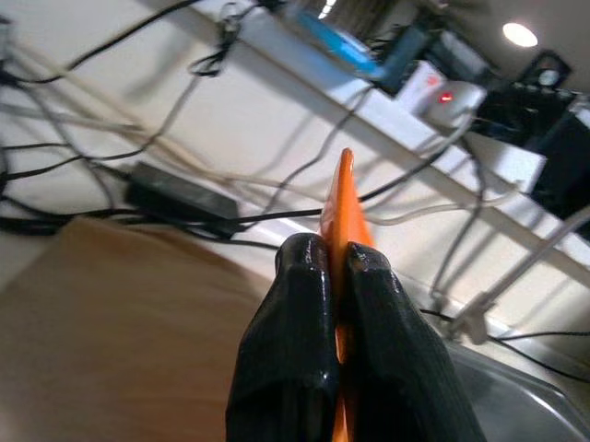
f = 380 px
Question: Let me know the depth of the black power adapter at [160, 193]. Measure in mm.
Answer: The black power adapter at [160, 193] sits about 411 mm away.

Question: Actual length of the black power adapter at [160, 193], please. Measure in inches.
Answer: It comes to about 5.2 in.

